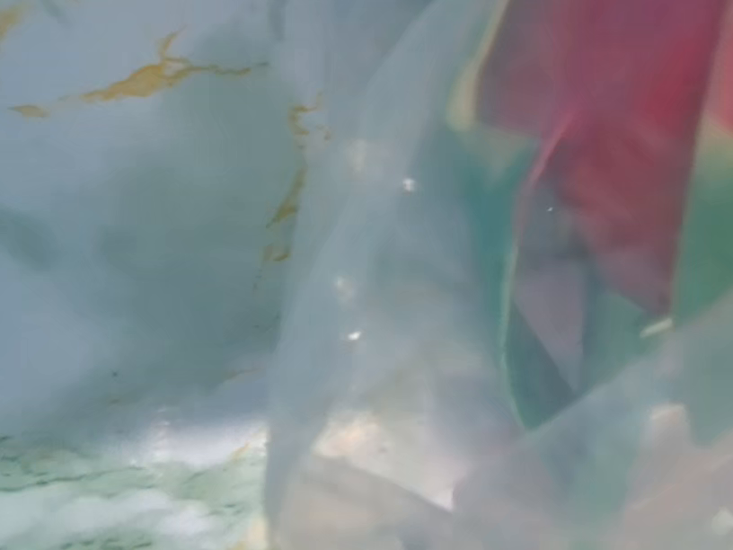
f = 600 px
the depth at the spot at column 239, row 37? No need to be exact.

~4 in

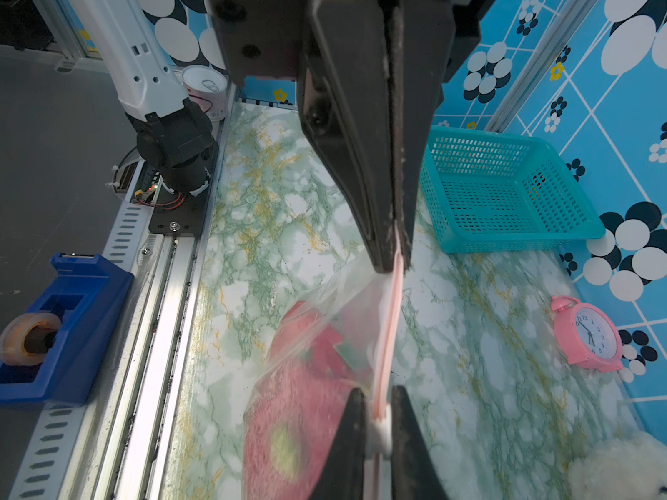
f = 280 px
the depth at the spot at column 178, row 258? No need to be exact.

~18 in

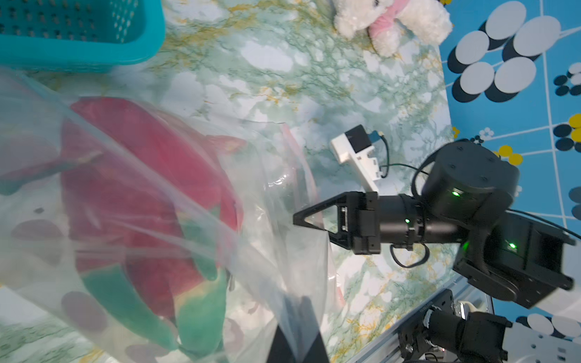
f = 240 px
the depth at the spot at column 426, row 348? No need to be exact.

~18 in

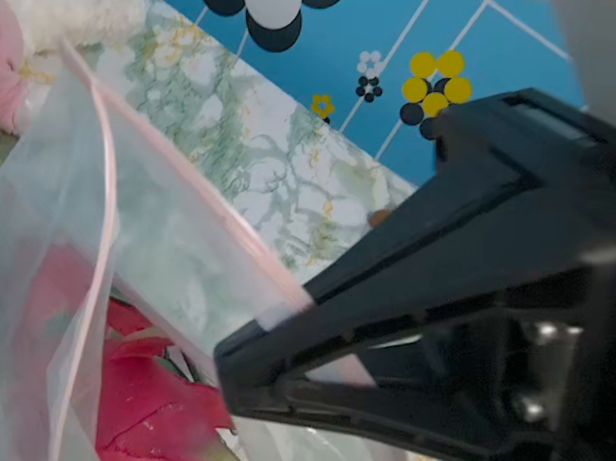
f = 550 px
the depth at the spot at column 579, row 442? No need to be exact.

~5 in

